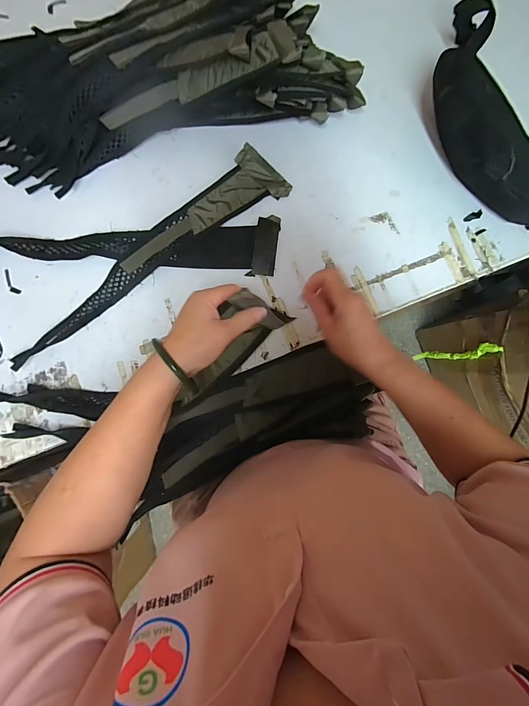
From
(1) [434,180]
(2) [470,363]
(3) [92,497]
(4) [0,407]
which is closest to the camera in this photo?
(3) [92,497]

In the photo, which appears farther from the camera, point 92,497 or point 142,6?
point 142,6

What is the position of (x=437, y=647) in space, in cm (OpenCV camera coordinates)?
(9.2, 15.1, 17.2)

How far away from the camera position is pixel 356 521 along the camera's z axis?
25.6cm

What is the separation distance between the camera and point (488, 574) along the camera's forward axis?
0.20m

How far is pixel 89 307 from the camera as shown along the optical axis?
0.51 metres

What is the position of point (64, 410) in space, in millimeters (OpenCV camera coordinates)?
(-273, 74, 487)

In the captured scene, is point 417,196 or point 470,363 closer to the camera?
point 417,196

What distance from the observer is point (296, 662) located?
191 mm

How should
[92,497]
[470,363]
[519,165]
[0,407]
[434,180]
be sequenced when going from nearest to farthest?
[92,497], [519,165], [434,180], [0,407], [470,363]

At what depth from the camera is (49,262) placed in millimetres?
526

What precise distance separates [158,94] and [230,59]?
0.11 metres

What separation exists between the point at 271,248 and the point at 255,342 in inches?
7.34

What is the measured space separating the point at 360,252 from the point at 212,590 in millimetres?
444

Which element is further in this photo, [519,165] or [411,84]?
[411,84]

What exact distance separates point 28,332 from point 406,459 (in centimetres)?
61.6

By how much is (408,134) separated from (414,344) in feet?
2.77

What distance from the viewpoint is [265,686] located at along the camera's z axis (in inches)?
7.11

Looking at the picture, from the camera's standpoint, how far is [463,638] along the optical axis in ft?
0.56

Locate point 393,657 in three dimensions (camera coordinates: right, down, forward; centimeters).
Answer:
(6.1, 13.9, 15.6)

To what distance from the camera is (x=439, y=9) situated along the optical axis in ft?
1.58

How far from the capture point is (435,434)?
0.35 meters

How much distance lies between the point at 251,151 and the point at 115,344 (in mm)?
364
